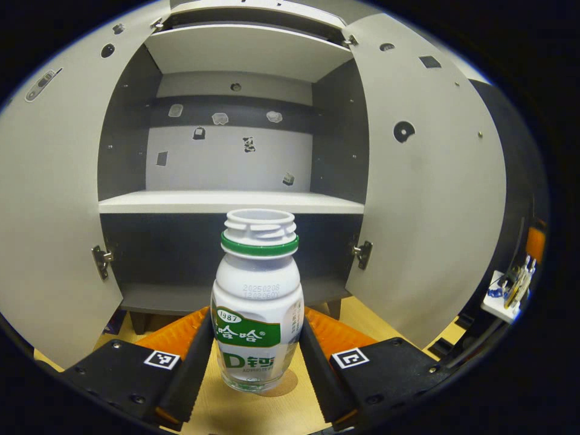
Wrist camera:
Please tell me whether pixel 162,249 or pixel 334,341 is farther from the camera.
Pixel 162,249.
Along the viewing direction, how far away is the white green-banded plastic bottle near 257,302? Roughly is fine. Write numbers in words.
Eighty-one millimetres.
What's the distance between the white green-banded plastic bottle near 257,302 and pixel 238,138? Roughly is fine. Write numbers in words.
Five hundred twenty-four millimetres.
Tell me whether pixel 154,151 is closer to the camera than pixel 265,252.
No.
